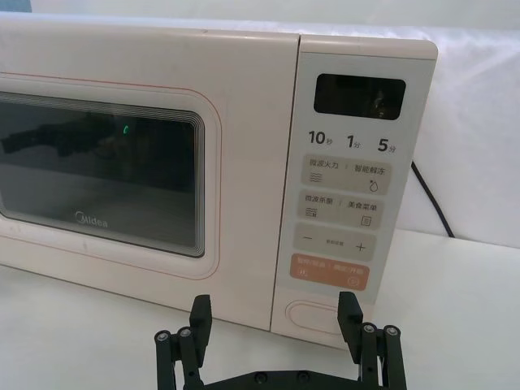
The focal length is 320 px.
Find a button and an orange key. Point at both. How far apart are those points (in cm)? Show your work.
Button: at (320, 317), depth ~ 25.4 cm
Orange key: at (328, 271), depth ~ 23.7 cm
Difference in the image plane ~ 4.0 cm
Depth difference = 25.4 - 23.7 = 1.7 cm
Total distance = sqrt(difference in the image plane**2 + depth difference**2) = sqrt(4.0**2 + 1.7**2) = 4.3 cm
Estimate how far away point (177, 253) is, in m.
0.279
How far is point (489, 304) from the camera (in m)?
0.360
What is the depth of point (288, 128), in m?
0.208
